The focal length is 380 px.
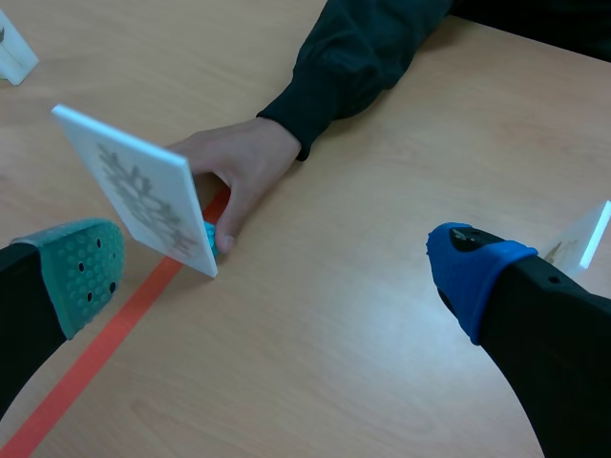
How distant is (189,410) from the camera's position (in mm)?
279

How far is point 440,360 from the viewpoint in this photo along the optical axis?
0.991 feet

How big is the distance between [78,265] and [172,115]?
1.261 feet

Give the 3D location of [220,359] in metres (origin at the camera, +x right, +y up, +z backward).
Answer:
(-0.074, -0.106, -0.300)

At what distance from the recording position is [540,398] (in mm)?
73

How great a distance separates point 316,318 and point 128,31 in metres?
0.481

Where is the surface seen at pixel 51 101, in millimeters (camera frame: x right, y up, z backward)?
(-311, 151, -440)

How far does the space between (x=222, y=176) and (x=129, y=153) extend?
113 mm

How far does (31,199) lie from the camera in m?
0.370

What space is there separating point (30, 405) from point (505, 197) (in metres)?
0.458

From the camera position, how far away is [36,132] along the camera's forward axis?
41.5 cm

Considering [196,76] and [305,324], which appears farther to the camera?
[196,76]

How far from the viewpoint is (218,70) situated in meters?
0.479

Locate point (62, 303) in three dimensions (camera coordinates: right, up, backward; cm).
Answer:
(-6.0, -1.8, -8.9)

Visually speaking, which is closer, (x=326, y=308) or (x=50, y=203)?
(x=326, y=308)

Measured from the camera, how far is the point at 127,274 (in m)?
0.334

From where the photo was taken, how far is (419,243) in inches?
14.03

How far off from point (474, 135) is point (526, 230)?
128 millimetres

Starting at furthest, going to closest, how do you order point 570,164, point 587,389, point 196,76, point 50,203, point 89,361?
point 196,76 → point 570,164 → point 50,203 → point 89,361 → point 587,389

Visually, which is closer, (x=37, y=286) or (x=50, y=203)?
(x=37, y=286)

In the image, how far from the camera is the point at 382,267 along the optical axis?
34.3 cm

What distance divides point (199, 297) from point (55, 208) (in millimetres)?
179

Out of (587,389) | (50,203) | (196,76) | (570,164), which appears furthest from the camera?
(196,76)
